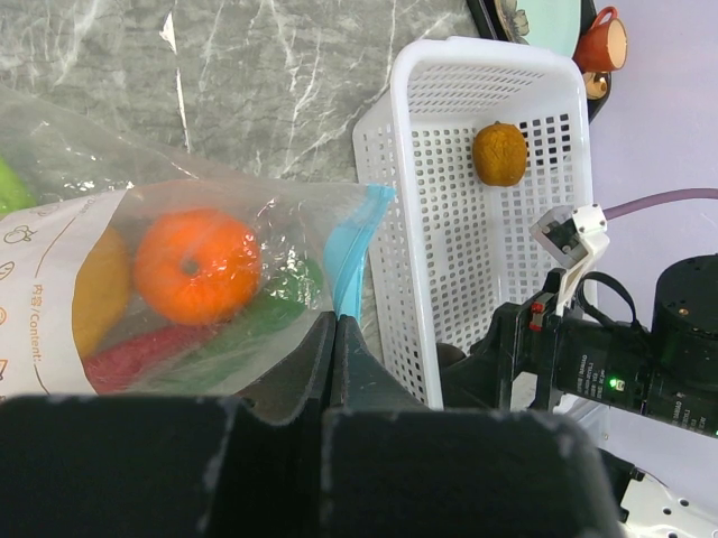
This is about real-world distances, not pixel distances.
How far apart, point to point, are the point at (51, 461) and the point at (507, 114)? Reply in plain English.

It's about 51 centimeters.

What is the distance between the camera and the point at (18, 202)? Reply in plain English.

Around 25 centimeters.

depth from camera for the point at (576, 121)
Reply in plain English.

Roughly 44 centimeters from the viewpoint.

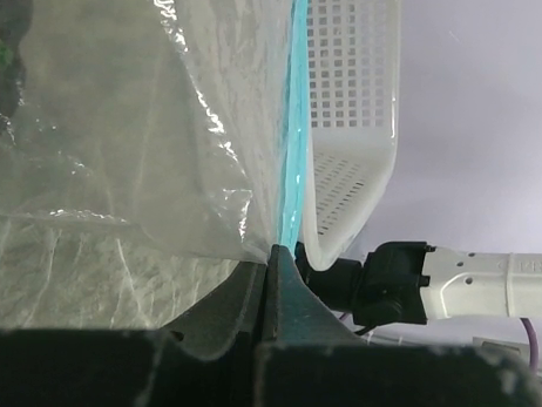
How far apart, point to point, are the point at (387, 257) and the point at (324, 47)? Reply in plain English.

It's about 23 centimeters.

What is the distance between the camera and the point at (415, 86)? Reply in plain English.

Around 71 centimeters.

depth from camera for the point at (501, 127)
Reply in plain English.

Roughly 68 centimeters from the viewpoint.

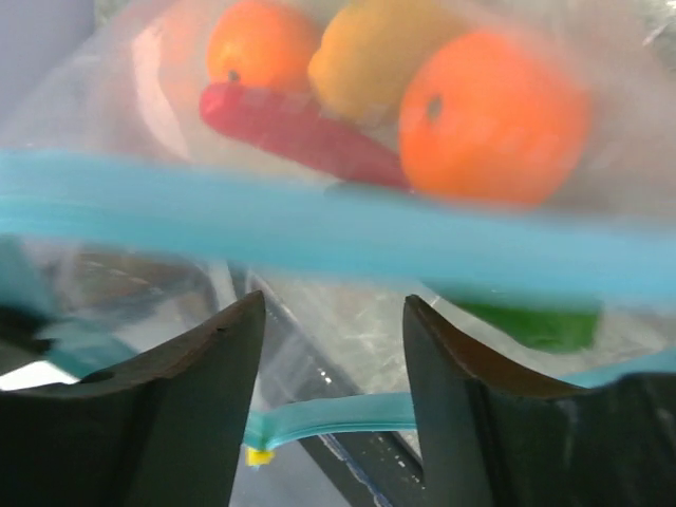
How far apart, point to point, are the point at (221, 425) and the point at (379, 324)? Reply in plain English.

It's about 23 centimeters.

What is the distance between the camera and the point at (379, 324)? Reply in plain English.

Around 33 centimeters.

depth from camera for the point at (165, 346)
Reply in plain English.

Roughly 9 centimeters from the viewpoint.

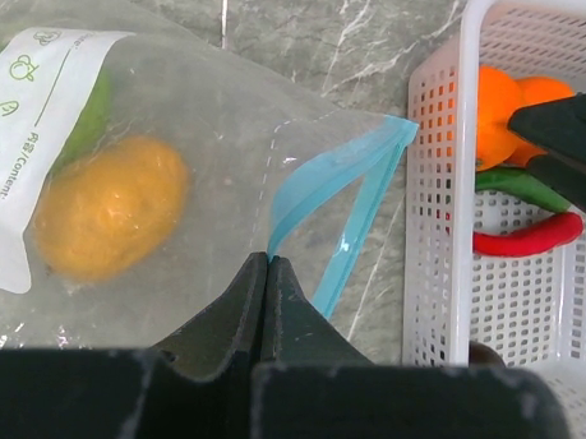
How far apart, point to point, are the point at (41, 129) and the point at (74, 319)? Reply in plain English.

It's about 14 centimeters.

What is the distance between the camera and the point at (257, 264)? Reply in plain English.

Around 13 centimeters.

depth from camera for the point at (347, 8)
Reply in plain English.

Roughly 37 centimeters from the viewpoint.

